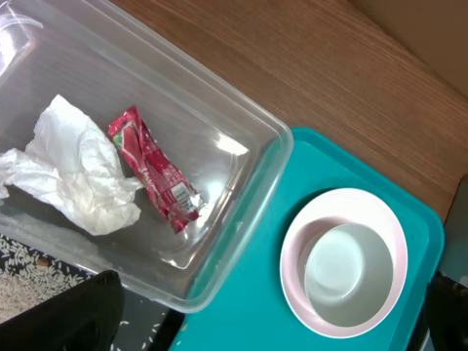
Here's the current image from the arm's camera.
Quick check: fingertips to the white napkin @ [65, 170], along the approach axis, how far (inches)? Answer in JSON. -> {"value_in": 7.4}
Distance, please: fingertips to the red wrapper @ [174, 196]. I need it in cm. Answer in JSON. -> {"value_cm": 24.8}
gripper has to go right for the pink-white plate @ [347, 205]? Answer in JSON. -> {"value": true}
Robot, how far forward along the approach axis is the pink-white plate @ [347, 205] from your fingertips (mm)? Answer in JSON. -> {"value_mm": 287}
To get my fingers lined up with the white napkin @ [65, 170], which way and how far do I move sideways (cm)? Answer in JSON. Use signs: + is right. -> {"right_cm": -19.1}
